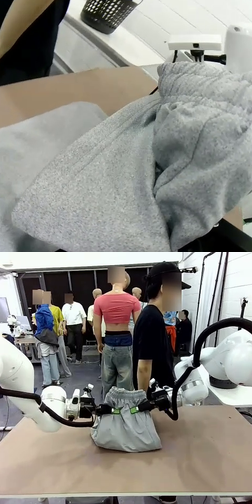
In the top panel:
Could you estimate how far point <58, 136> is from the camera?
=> approximately 274 millimetres
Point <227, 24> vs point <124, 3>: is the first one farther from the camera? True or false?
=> true
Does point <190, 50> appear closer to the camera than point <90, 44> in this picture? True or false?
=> true
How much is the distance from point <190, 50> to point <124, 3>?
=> approximately 652 millimetres
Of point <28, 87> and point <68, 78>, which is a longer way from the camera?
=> point <68, 78>
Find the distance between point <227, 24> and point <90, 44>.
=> approximately 1279 millimetres
